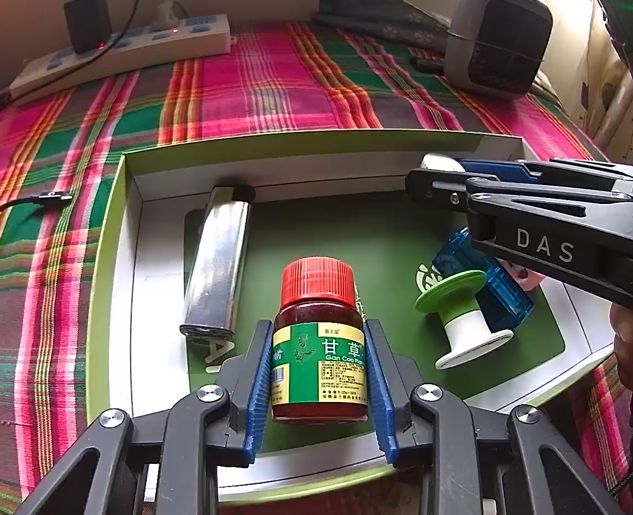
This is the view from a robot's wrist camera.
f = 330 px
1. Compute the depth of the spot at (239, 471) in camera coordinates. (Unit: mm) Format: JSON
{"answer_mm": 101}
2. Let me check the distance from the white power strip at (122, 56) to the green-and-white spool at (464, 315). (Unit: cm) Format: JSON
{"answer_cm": 35.1}
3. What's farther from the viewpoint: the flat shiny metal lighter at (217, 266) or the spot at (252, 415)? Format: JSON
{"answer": "flat shiny metal lighter at (217, 266)"}
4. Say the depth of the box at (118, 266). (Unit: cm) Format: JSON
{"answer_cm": 12.0}
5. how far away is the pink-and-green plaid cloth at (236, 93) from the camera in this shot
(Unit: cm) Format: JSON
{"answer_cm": 22.6}
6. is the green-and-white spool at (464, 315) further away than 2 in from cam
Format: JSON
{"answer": true}
